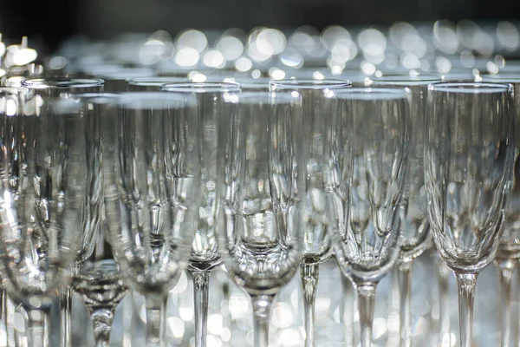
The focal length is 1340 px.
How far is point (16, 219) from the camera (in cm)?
83.3
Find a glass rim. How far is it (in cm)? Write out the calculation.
Location: (470, 88)
Edge pixels: (428, 87), (511, 88)
Apparent size = √((511 - 428)² + (88 - 87)²) = 83 px
True size ≈ 5.3 cm
Depth = focal length · true size / apparent size = 1340 · 5.3 / 83 = 85.6 cm
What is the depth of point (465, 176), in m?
0.854
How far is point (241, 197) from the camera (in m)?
0.857
